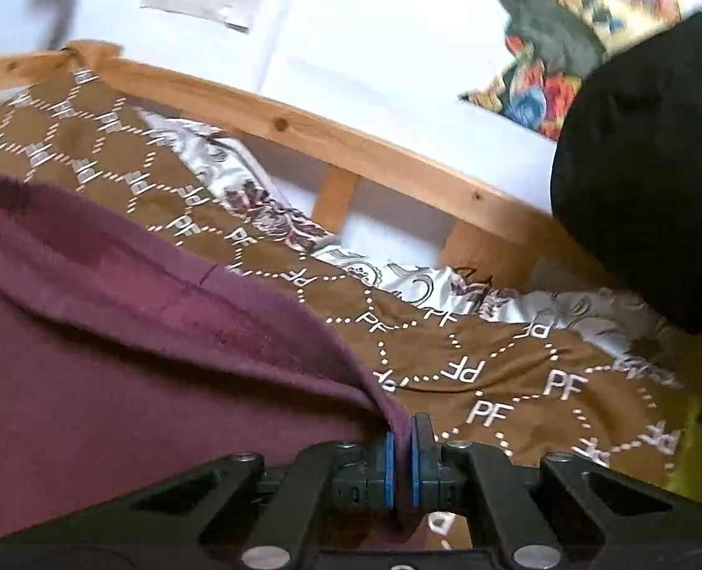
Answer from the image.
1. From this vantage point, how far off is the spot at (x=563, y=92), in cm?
54 centimeters
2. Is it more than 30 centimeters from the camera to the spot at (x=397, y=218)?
Yes
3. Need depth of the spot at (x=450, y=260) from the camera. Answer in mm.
603 millimeters
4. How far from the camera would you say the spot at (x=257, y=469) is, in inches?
3 inches
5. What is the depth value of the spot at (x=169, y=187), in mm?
550 millimeters
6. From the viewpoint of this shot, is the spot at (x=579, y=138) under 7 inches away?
No
